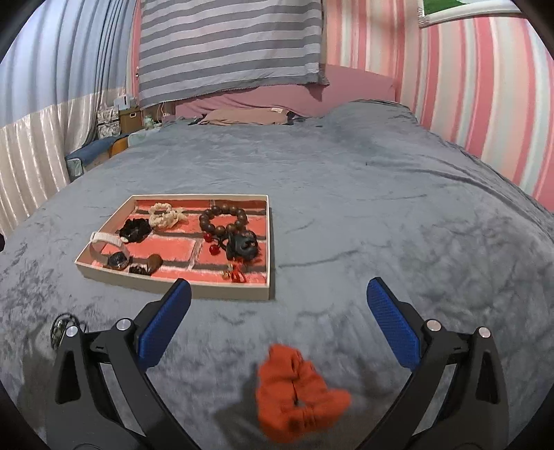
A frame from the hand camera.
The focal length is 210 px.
orange scrunchie position in the image	294,377
distance from camera to pixel 151,269 (millimeters)	282
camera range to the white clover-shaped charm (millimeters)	not in this picture
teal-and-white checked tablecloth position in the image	no teal-and-white checked tablecloth in this image
foreground pick, the grey bedspread at 398,208 vs pixel 155,61	grey bedspread at 398,208
